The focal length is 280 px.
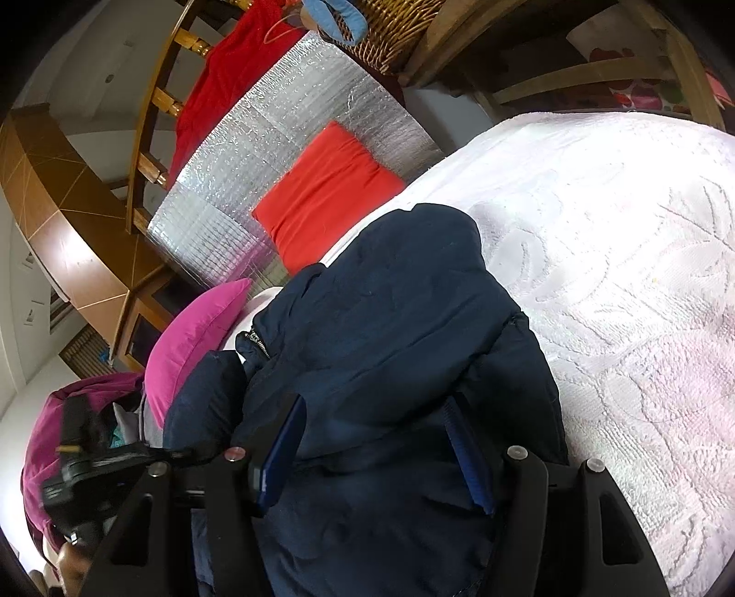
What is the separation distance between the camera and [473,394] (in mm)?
130

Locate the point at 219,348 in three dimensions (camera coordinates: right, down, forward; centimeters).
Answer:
(-35.9, 6.3, 60.1)

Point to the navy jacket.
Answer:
[377,331]

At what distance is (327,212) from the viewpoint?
28.87 inches

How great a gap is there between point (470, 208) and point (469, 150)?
23.8 cm

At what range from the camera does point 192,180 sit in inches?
30.77

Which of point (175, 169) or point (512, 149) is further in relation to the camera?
point (175, 169)

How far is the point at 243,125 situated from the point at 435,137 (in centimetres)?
66.2

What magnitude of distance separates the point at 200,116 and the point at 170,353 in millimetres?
806

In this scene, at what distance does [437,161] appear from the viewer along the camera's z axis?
0.858m

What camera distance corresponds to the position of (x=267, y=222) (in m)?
0.850

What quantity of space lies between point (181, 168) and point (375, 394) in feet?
3.598

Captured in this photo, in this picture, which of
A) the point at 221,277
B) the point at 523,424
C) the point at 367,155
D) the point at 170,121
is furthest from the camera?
the point at 170,121

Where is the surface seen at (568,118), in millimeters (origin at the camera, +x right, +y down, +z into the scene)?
(272, -281, 241)

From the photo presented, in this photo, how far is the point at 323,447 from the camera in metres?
0.158

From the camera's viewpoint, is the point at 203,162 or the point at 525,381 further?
the point at 203,162

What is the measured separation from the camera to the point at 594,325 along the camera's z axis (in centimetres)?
11.3

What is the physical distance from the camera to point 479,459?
7.4 centimetres
